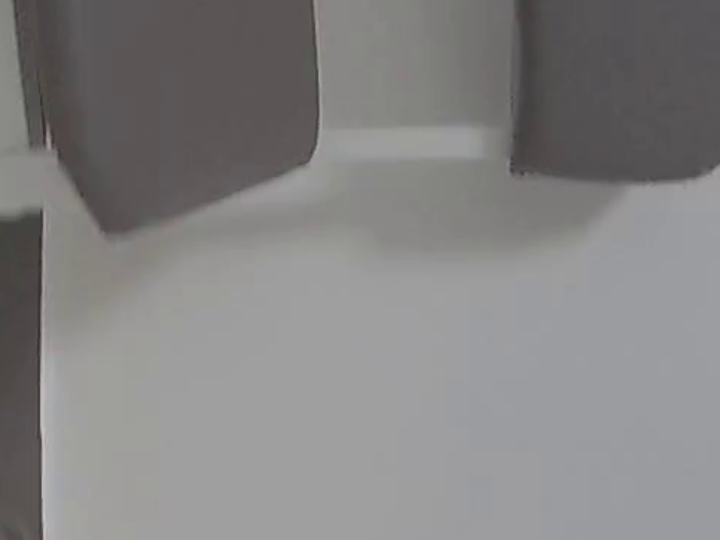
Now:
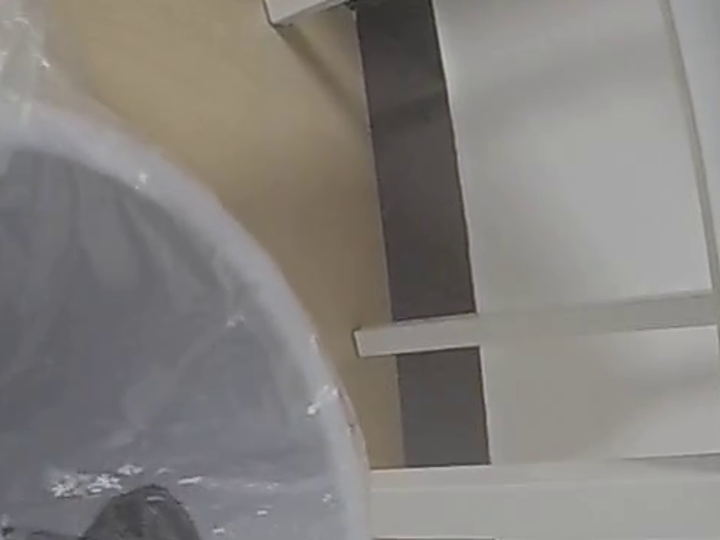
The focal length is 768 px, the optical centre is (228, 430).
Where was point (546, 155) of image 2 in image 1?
hidden
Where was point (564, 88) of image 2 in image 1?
out of view
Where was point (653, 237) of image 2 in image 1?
hidden
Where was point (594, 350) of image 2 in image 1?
hidden
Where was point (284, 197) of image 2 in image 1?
out of view
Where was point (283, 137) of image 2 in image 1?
out of view
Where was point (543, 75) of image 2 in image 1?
out of view
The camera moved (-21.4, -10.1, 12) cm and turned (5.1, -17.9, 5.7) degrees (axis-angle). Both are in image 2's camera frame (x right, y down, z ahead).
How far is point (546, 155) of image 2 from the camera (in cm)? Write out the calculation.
Match in image 1: hidden, so can't triangulate
Depth ~ 69.7 cm
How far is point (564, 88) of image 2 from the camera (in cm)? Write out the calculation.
Match in image 1: out of view, so can't triangulate
Depth ~ 68.0 cm
